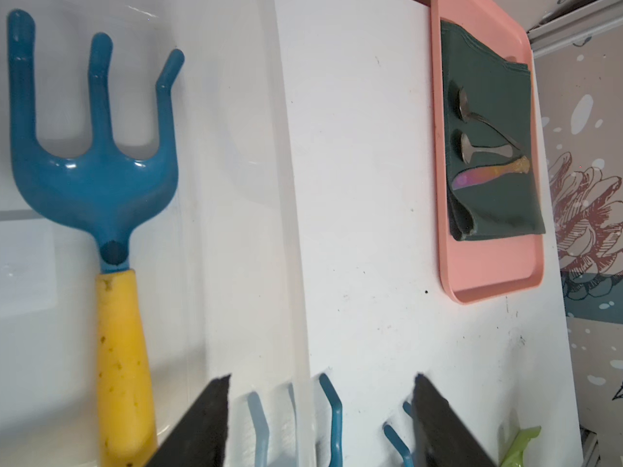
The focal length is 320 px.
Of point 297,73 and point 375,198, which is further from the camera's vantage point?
point 375,198

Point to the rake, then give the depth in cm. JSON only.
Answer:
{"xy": [97, 184], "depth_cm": 16.4}

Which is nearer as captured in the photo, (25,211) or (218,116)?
(25,211)

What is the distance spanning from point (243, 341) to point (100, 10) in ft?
0.662

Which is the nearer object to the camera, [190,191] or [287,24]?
[190,191]

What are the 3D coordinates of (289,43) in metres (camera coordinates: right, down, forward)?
(-0.018, -0.141, 0.247)

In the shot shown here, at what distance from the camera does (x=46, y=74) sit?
0.531ft

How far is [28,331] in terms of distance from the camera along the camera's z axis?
160 mm

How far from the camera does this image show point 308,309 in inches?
10.06

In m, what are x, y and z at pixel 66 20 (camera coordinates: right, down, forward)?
(-0.128, -0.105, 0.166)

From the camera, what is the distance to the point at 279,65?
24.2 cm

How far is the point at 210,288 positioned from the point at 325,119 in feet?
0.508

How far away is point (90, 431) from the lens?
175mm

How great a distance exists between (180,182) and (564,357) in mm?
683

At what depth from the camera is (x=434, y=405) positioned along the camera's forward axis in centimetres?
8.3

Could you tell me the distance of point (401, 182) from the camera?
32.5cm

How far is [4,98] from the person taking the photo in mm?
153

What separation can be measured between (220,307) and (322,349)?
0.092m
